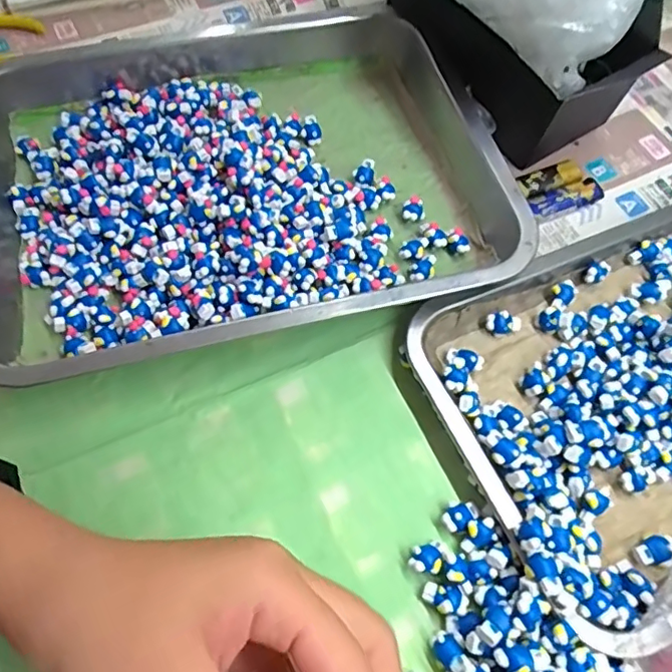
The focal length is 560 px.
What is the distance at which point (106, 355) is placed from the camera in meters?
0.294

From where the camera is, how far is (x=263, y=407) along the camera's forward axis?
335mm

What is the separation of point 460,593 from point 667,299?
0.242 meters

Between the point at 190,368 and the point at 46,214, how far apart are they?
0.506 feet

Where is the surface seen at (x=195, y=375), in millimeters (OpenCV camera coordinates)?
(-88, 24, 342)

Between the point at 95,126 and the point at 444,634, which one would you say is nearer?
the point at 444,634

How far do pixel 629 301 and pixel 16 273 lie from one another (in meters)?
0.406

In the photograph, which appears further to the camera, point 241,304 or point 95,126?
point 95,126

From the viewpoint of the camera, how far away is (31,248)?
0.356 meters

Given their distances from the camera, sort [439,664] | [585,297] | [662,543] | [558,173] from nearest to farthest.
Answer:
[439,664] < [662,543] < [585,297] < [558,173]

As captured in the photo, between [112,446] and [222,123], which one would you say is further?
[222,123]

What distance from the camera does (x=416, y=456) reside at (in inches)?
13.10

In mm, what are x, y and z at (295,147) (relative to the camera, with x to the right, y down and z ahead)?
(-31, -141, 414)

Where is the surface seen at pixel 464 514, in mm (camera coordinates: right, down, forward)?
(69, 96, 308)

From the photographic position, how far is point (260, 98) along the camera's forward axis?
0.435 metres

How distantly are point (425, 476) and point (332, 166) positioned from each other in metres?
0.241

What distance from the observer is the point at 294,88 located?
449 millimetres

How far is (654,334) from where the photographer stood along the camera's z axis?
362 mm

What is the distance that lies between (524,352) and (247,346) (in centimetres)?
17.8

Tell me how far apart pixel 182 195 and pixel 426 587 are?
28.3 cm

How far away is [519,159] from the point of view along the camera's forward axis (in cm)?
43.5

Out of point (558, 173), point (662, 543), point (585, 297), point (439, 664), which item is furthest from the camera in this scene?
point (558, 173)

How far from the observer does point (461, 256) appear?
389 millimetres
